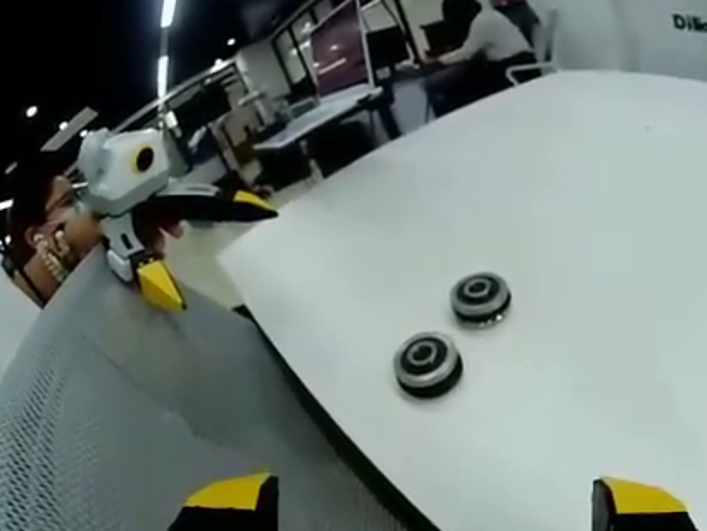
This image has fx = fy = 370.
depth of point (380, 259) 36.9 cm.
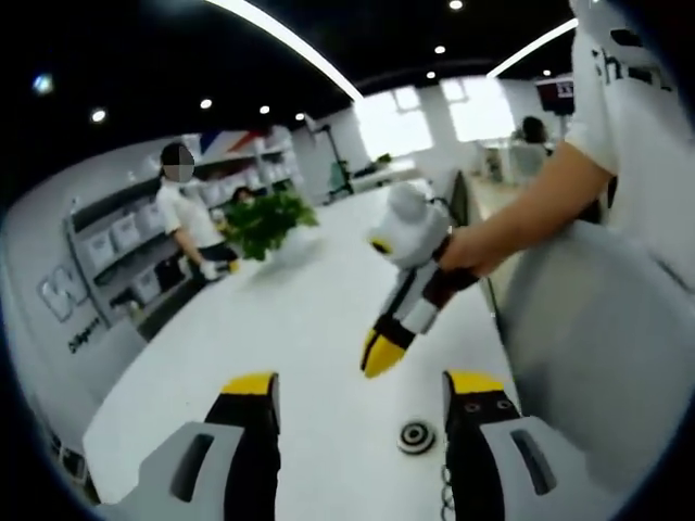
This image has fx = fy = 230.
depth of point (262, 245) 78.6 cm.
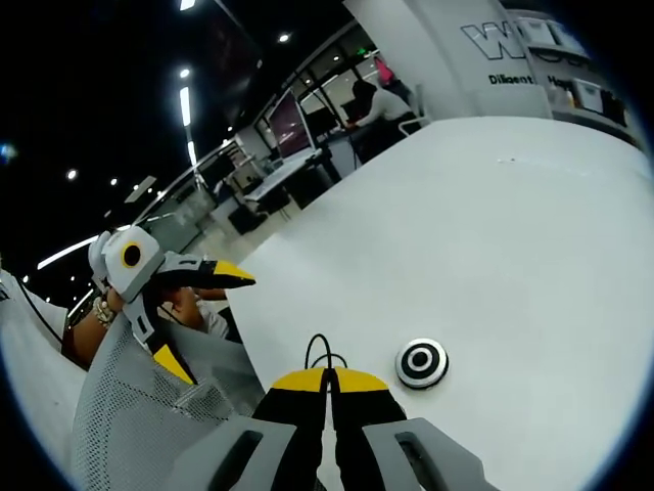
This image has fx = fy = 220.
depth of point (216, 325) 69.9 cm.
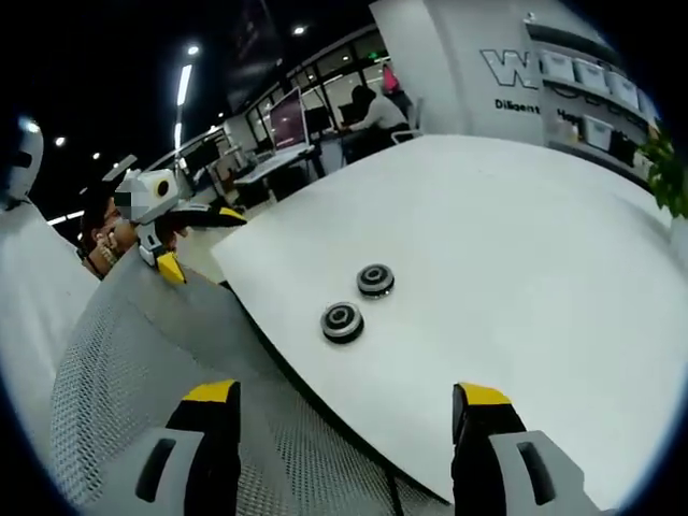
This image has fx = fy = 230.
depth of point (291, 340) 23.9 cm.
